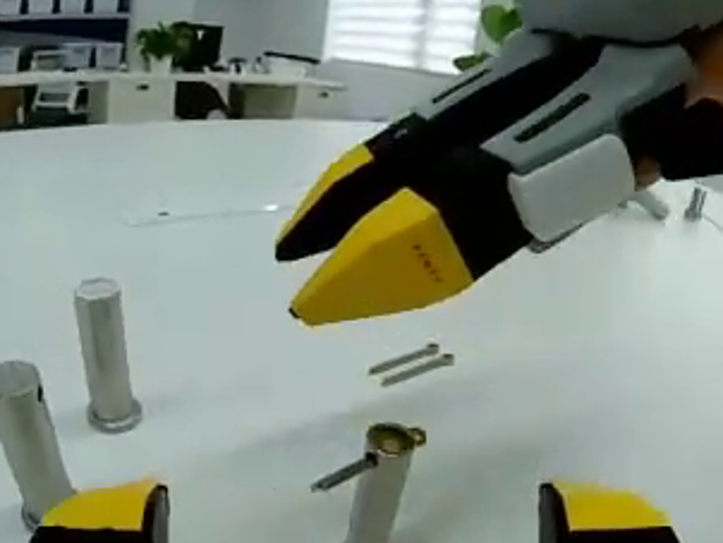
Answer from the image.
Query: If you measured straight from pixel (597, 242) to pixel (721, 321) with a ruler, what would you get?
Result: 0.205 meters.
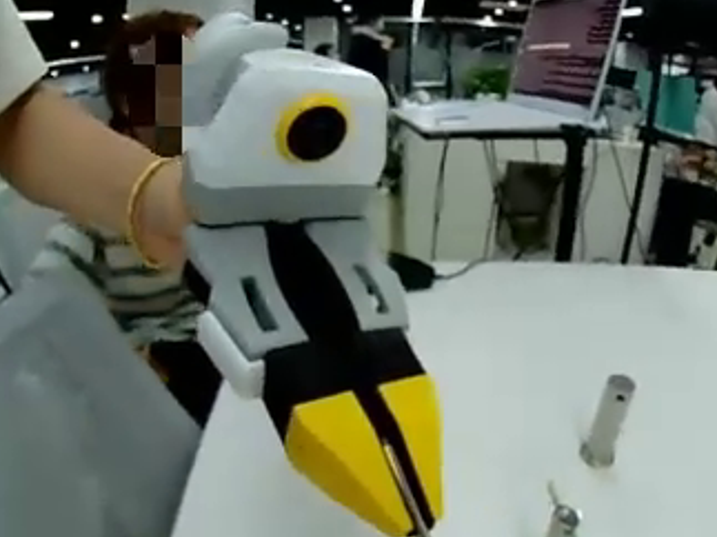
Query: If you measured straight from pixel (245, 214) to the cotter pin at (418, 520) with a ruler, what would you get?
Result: 0.123 meters.
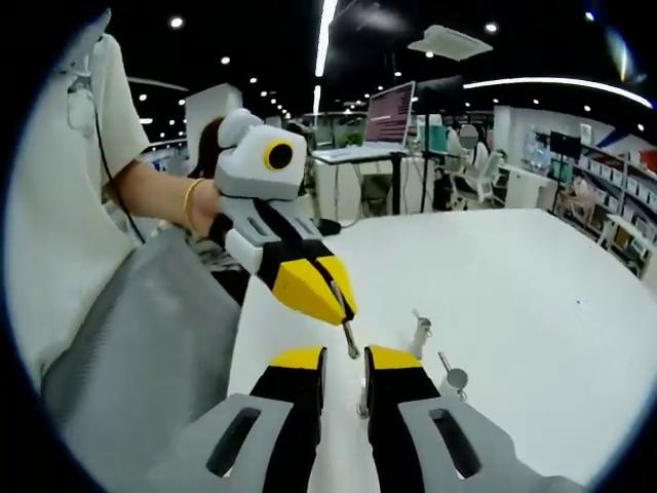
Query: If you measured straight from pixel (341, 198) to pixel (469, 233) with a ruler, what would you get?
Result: 1.667 meters.
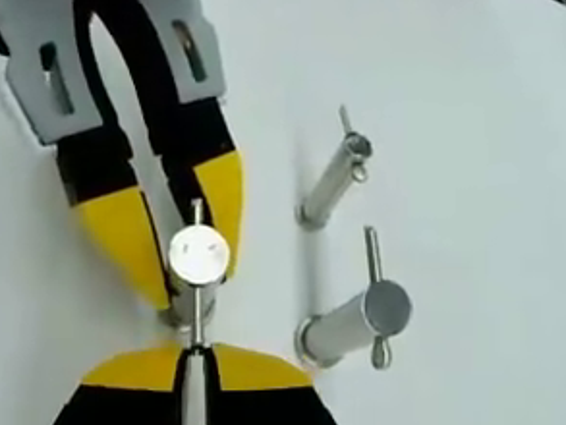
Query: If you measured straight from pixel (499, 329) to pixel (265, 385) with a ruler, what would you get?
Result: 0.187 meters.
